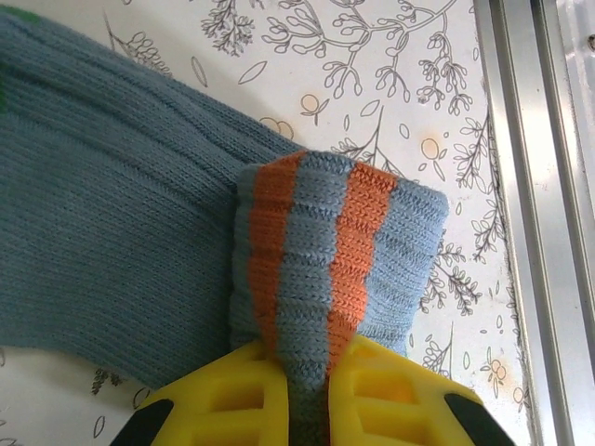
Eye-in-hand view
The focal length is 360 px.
### What's the camera depth reading for the metal rail at (530, 186)? Use inches.
6.7 inches

### What's the range from the camera to the grey-blue sock at (112, 232)? Use inches.
3.7 inches

### Estimate the distance between the camera and pixel (125, 35). Use inches.
4.5 inches

### please estimate depth for pixel (15, 356)
Use inches.
3.7 inches

### Estimate the true distance between the metal rail at (530, 186) and the grey-blue sock at (112, 232). Use inches.
6.9 inches

### Let me check the distance from pixel (79, 331) to pixel (415, 225). Use inches.
3.5 inches

### Estimate the distance between the camera and pixel (220, 140). Use inches.
4.3 inches

